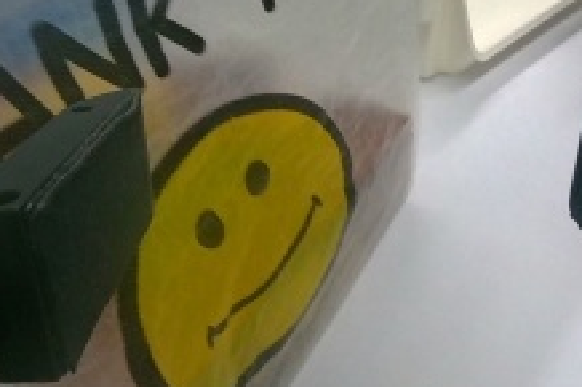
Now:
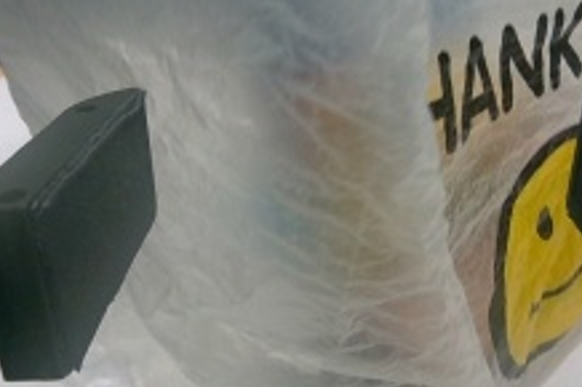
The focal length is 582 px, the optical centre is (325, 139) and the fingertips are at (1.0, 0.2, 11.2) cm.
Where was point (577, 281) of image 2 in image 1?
[285, 272]
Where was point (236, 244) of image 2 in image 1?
out of view
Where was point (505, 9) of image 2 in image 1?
[23, 5]
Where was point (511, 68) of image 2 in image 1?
[72, 71]
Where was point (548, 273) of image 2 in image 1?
[234, 281]
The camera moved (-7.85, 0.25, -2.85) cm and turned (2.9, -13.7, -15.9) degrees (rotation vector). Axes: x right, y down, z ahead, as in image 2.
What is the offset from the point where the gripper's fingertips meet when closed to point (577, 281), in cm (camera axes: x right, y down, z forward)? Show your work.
In image 1: (285, 272)
Lens distortion: small
With the camera's turn undone = (285, 272) rotated by (-2.9, 13.7, 15.9) degrees = (384, 307)
Parallax in x = 384 - 577 = -193 px
Pixels from centre = 384 - 325 = 59 px
Depth = (focal length · move right - pixels from centre · move ahead) / parallax = (582 · (-7.85) - 59 · (-2.85)) / (-193) = (-4568.7 - (-168.15)) / (-193) = -4400.55 / (-193) = 22.8 cm
Right of the camera = (x - centre x) · depth / focal length = (577 - 325) · 22.8 / 582 = 9.9 cm
Down from the camera = (y - centre y) · depth / focal length = (281 - 139) · 22.8 / 582 = 5.6 cm
From the fingertips = (right, down, depth) - fingertips = (9.9, 5.6, 22.8) - (1.0, 0.2, 11.2) = (8.9, 5.4, 11.6) cm
Between the fingers? no
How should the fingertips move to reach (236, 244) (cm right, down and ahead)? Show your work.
In image 1: out of view, so can't triangulate
Estimated depth ≈ 16.4 cm
Right of the camera = (x - centre x) · depth / focal length = (236 - 325) · 16.4 / 582 = -2.5 cm
Down from the camera = (y - centre y) · depth / focal length = (244 - 139) · 16.4 / 582 = 3.0 cm
From the fingertips = (right, down, depth) - fingertips = (-2.5, 3.0, 16.4) - (1.0, 0.2, 11.2) = (-3.5, 2.8, 5.2) cm
Between the fingers? no
